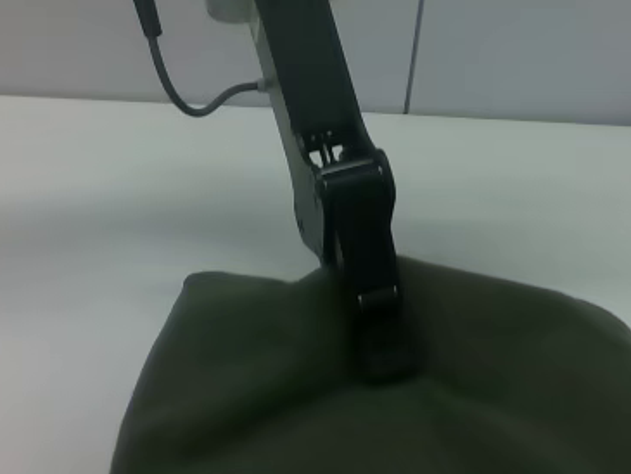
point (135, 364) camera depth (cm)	42.7
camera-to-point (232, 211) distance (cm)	57.1
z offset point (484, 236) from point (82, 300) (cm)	10.8
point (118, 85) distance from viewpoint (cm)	71.1
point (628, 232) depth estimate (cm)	60.0
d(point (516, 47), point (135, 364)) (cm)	44.3
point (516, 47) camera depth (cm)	76.2
